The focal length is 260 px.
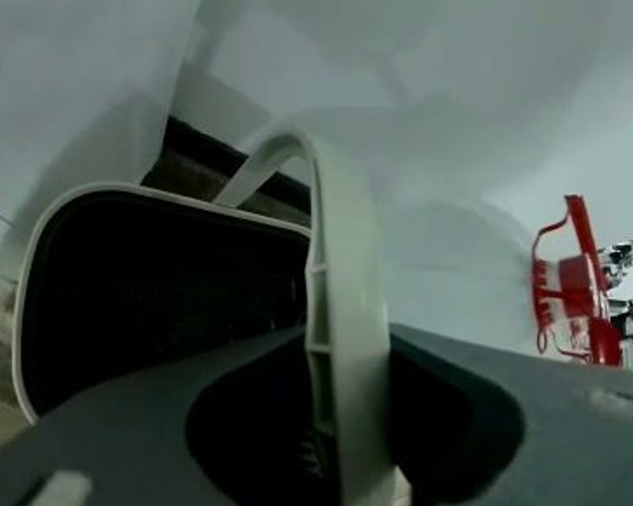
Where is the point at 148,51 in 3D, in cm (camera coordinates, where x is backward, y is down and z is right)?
(-16.3, -16.2, -15.0)

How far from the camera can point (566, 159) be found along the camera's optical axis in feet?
0.90

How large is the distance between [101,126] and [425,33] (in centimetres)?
31.4

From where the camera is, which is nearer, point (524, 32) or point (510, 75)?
point (524, 32)

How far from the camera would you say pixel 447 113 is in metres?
0.27

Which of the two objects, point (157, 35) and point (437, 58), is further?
point (437, 58)

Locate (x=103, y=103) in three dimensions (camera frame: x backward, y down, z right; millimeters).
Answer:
(-158, -108, -175)

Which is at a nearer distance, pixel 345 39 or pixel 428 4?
pixel 428 4

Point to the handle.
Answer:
[341,317]

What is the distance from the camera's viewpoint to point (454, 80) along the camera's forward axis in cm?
22.0

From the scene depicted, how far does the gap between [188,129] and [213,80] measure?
5.15 inches

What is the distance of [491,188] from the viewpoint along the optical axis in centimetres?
38.5

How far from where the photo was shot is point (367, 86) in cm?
25.7

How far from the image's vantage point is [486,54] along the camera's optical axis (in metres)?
0.18

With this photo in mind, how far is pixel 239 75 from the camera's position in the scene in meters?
0.28

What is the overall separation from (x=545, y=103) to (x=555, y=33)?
0.303 feet

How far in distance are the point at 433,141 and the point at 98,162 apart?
40.9 centimetres

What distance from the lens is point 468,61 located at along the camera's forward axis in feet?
0.63
